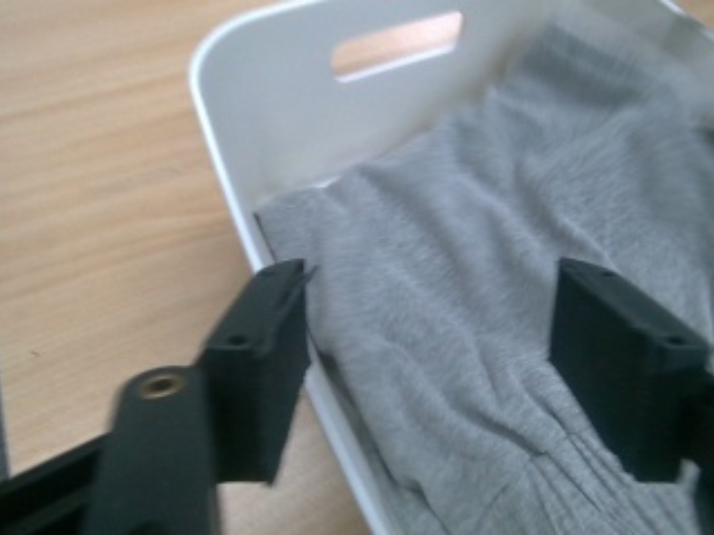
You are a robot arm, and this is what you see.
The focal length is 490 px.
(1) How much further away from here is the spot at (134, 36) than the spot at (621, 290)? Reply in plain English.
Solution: I'd say 24.1 cm.
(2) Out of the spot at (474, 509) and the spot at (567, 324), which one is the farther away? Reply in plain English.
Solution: Farther: the spot at (474, 509)
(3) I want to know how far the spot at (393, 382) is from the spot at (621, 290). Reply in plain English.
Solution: approx 10.6 cm
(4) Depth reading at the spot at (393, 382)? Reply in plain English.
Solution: The depth is 17.6 cm.
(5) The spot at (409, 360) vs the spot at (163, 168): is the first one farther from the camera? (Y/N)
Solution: N
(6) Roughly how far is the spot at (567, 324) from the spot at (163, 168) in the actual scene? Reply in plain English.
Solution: I get 24.0 cm.
